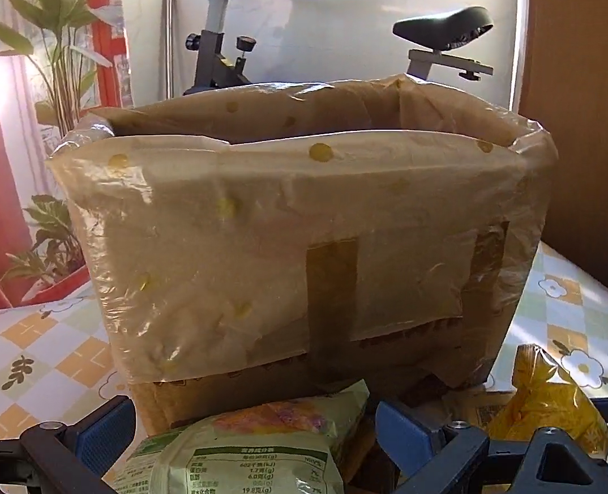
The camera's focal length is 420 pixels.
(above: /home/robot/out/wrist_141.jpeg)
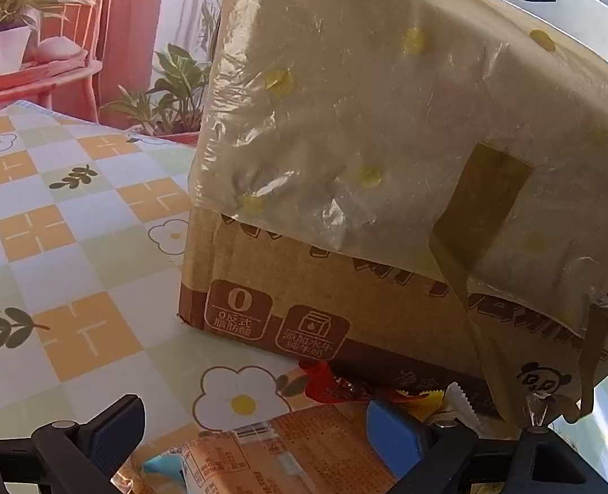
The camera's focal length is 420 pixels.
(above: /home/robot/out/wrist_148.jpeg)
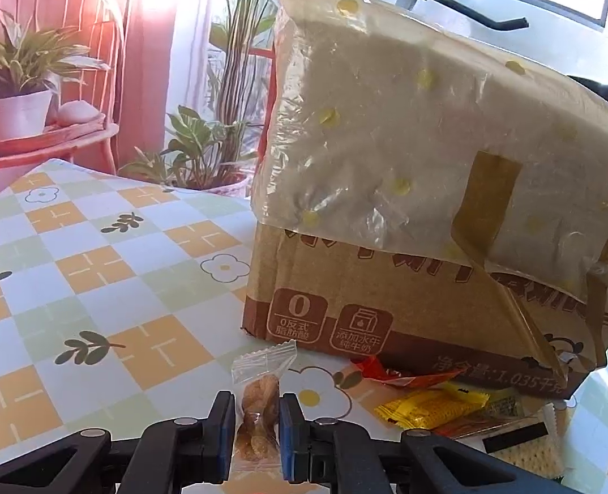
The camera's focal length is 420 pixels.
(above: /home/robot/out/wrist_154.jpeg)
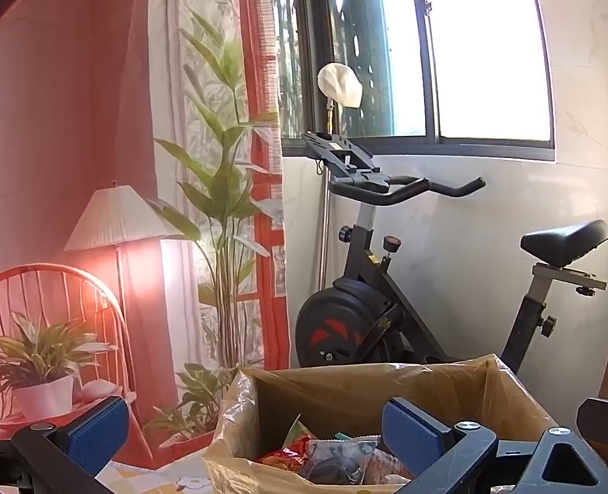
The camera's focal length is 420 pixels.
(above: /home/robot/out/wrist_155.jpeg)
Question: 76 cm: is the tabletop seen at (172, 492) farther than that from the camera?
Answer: nope

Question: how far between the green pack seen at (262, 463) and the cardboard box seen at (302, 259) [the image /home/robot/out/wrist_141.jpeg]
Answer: 10.1 cm

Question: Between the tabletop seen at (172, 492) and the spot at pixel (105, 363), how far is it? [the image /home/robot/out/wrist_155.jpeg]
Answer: 40.3 cm

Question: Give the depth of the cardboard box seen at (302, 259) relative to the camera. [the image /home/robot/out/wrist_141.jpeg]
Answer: 21.3 cm

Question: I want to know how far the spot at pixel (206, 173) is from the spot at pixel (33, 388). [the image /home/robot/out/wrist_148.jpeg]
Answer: 15.1 cm

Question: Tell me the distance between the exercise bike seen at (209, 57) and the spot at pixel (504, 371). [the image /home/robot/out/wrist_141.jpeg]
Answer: 110.0 cm

